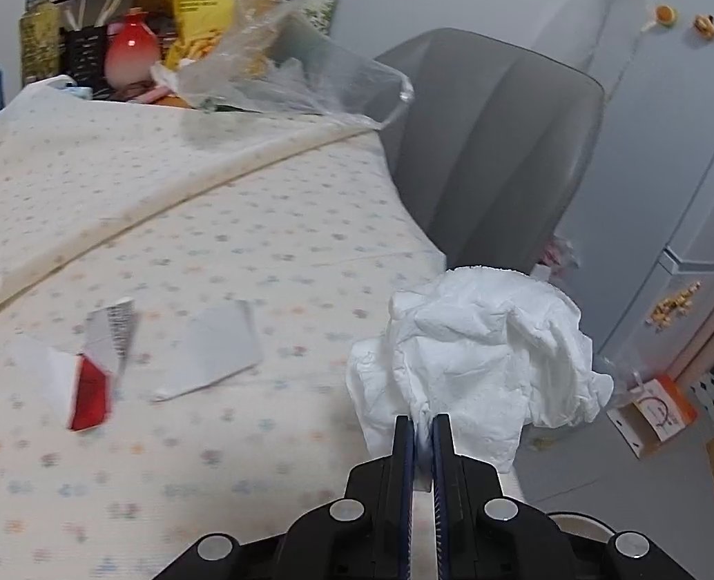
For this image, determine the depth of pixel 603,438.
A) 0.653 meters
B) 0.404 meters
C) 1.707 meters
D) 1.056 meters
D)
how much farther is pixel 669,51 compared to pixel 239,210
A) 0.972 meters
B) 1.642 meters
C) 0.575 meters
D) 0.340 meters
D)
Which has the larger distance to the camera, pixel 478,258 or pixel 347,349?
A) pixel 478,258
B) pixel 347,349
A)
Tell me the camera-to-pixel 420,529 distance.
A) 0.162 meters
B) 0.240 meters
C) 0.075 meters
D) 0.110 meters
A)
